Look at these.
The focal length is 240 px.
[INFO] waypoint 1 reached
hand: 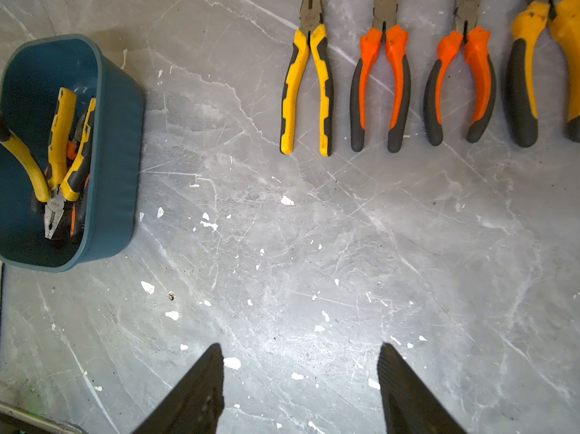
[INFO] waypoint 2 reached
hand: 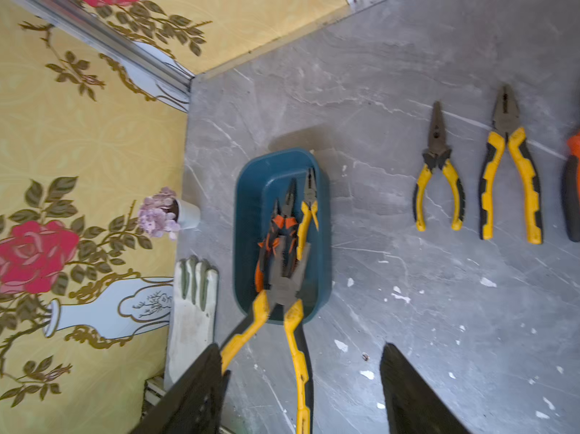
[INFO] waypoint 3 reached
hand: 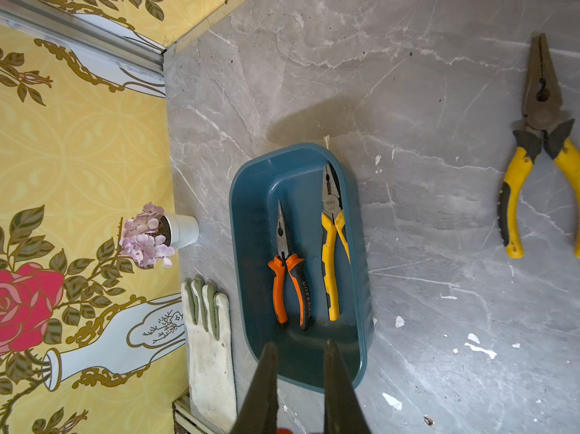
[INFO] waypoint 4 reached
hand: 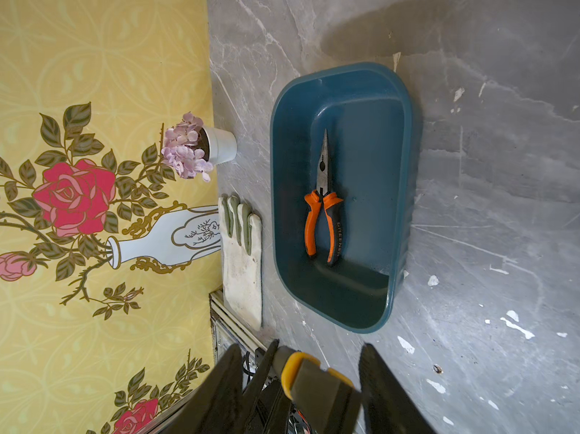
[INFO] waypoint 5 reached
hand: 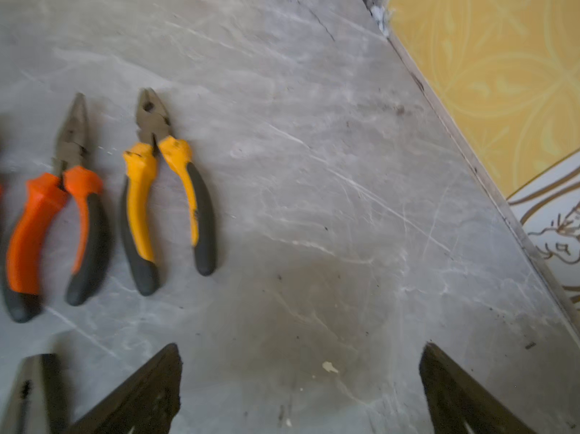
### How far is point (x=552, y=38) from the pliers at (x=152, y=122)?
0.357 m

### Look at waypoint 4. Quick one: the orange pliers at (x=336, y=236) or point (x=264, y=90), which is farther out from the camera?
point (x=264, y=90)

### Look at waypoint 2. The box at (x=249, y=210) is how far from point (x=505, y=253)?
0.365 m

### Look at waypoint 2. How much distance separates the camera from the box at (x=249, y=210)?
0.444 m

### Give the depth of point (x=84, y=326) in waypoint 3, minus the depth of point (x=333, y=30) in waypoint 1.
0.189 m

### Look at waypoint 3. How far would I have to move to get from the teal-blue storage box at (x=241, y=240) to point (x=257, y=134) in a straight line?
0.153 m

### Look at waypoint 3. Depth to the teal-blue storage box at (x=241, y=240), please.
0.321 m

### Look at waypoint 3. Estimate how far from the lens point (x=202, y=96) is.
0.446 m

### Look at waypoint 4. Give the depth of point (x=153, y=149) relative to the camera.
0.488 m

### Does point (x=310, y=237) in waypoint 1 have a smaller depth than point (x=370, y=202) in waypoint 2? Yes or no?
yes

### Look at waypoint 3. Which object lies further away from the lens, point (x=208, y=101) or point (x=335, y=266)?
point (x=208, y=101)

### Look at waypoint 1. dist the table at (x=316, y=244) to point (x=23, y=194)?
0.381 m

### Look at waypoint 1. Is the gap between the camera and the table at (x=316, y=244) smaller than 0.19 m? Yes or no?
no

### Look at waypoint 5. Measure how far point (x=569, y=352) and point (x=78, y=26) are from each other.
0.530 m

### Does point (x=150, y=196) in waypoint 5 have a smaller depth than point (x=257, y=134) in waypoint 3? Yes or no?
yes

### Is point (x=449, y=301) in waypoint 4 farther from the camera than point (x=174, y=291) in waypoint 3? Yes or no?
no

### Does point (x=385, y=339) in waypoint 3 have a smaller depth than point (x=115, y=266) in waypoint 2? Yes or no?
yes

